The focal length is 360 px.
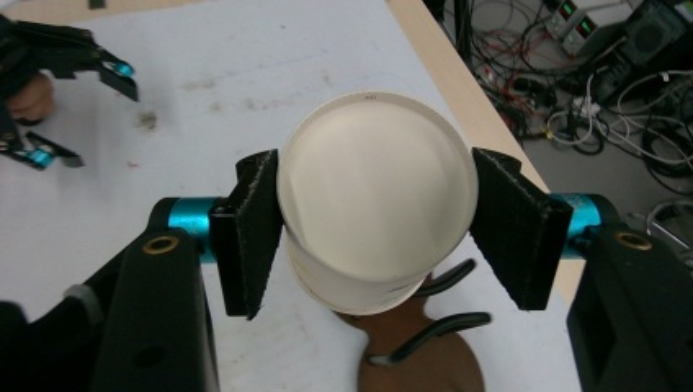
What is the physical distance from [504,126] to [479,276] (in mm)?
213

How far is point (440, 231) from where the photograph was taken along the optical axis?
0.315ft

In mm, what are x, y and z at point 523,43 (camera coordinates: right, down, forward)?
(744, -637, 1476)

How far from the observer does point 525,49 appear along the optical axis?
4.791 ft

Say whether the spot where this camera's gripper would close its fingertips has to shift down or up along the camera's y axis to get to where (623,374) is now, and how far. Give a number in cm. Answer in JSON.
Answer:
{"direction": "down", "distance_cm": 2.2}

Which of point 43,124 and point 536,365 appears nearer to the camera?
point 536,365

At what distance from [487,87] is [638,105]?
1.885 feet

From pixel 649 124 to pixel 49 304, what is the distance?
1.735 m

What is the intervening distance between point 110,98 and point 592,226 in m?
0.465

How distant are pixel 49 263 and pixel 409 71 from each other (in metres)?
0.434

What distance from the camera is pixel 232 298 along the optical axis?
0.267 feet

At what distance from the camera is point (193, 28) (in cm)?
45.2

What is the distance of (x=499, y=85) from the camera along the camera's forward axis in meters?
1.347

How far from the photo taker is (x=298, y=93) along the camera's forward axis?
1.385ft

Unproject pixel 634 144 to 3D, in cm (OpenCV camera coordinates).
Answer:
(104.1, -18.4, 126.9)

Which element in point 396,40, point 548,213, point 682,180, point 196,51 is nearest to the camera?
point 548,213

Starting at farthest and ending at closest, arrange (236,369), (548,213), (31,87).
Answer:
(31,87)
(236,369)
(548,213)

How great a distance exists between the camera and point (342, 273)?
0.301 ft

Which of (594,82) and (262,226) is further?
(594,82)

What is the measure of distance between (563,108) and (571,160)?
0.728 feet

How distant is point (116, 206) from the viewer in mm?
344

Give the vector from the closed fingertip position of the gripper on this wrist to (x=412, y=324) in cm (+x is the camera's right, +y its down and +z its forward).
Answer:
(5.0, 10.6, 19.8)

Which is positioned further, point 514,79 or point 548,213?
point 514,79

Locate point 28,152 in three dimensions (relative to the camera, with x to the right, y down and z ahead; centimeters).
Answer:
(-25.3, -3.4, 28.1)

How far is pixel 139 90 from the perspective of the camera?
0.405 metres

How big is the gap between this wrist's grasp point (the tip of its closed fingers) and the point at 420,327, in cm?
23.2

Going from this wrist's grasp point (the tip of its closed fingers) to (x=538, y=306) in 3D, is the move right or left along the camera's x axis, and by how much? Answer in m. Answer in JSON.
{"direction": "right", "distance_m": 0.037}
